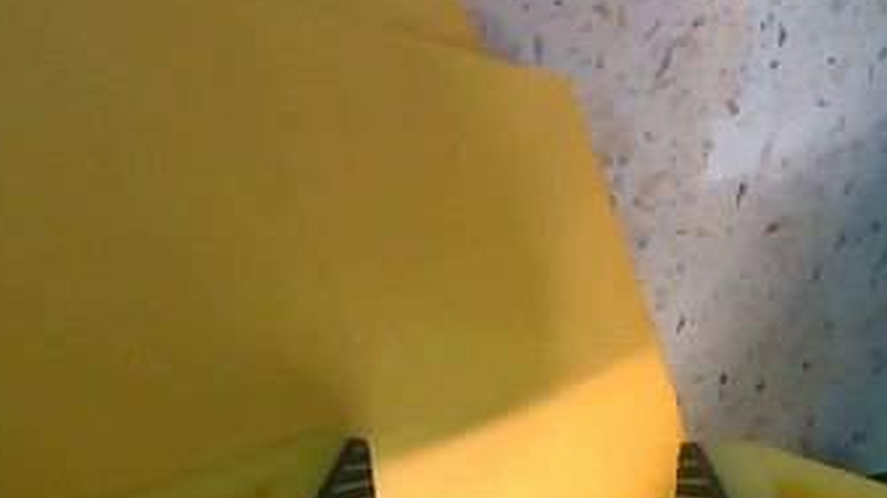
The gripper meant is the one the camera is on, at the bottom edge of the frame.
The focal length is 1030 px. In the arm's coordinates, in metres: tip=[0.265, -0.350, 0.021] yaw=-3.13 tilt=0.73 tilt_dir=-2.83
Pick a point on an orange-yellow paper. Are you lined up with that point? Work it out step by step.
Orange-yellow paper: pixel (43, 230)
Spot straight below the gripper: (455, 436)
Offset right in the picture ≈ -0.035 m
Offset up in the picture ≈ 0.030 m
Picture right, in the arm's axes = (cos(yaw), sin(yaw)) = (cos(-3.13), sin(-3.13)) = (-1.000, -0.012)
Picture up, in the arm's axes = (-sin(yaw), cos(yaw)) = (0.012, -1.000)
Move = offset right × picture right + offset up × picture up = -0.035 × (-1.000, -0.012) + 0.030 × (0.012, -1.000) = (0.035, -0.030) m
New position = tip + move = (0.265, -0.350) + (0.035, -0.030) = (0.300, -0.380) m
Length of the move = √(0.035² + (-0.030)²) = 0.046 m
Lined up (within 0.02 m)? 0.046 ≥ 0.02, so no
